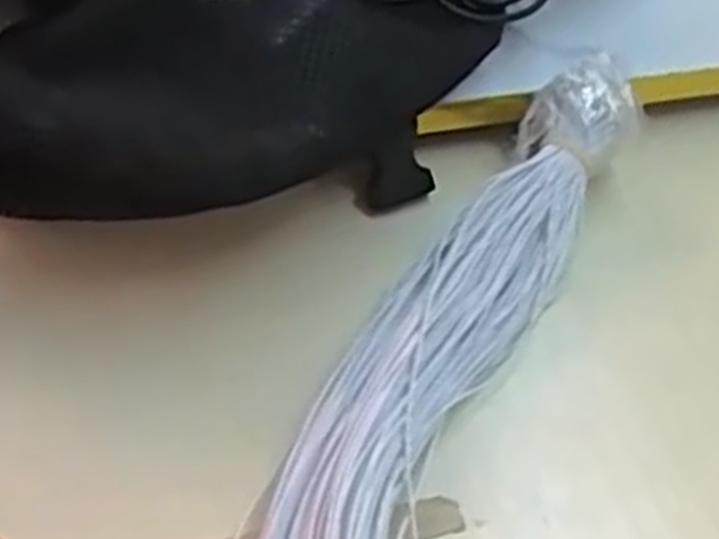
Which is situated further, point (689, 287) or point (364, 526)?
point (689, 287)

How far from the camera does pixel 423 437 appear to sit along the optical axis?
354 millimetres

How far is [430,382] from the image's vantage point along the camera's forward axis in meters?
0.362

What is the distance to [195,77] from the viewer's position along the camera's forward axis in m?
0.395

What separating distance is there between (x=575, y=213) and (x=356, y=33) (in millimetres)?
115

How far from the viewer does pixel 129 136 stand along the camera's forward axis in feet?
1.286

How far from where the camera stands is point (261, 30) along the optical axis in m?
0.389

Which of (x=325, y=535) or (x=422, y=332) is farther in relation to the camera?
(x=422, y=332)

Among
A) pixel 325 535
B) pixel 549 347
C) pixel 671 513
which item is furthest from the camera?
pixel 549 347

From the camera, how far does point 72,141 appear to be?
1.276ft

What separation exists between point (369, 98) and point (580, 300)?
0.116m

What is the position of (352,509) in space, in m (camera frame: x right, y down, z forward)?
(-0.002, 0.073, 0.319)

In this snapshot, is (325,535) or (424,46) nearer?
(325,535)

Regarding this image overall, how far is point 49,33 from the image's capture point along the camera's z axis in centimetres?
39.0

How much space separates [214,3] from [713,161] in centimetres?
22.8

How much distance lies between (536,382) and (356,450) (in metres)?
0.089

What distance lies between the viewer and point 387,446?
33.9cm

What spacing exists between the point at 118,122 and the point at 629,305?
8.23 inches

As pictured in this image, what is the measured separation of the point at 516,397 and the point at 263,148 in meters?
0.140

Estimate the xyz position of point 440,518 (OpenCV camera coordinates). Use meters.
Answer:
(0.027, 0.084, 0.353)

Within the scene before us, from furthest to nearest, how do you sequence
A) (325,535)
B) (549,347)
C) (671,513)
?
1. (549,347)
2. (671,513)
3. (325,535)

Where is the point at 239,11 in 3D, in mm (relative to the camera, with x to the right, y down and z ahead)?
(-44, -95, 382)

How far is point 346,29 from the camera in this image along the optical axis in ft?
1.343
